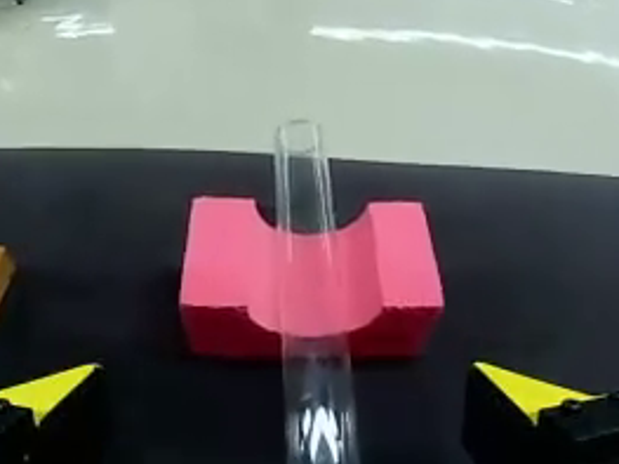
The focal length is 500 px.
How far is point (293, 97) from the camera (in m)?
1.80
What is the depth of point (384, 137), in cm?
166.4
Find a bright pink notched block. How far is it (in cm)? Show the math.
Location: (382, 297)
Endpoints: (182, 279), (438, 279)
Apparent span = 438 - 182 = 256 px
Physical span ≈ 7.9 cm
Distance from the camera = focal length * physical span / apparent span = 500 * 7.9 / 256 = 15.4 cm
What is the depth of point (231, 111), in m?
1.72
